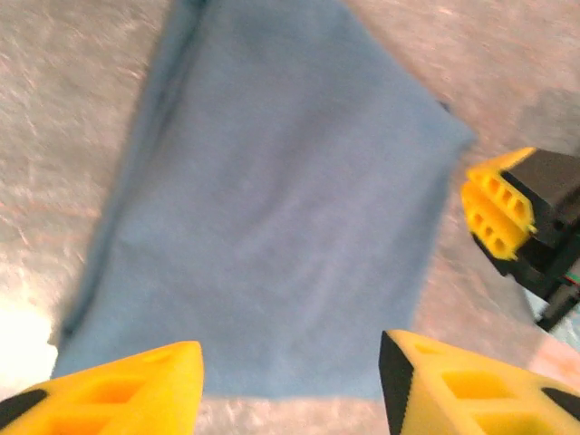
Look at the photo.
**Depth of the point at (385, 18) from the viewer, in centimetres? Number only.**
22.2

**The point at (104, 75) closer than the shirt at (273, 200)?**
yes

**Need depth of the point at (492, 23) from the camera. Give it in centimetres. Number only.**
27.6

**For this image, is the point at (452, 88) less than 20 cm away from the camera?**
no

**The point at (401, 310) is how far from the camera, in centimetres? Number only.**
30.5

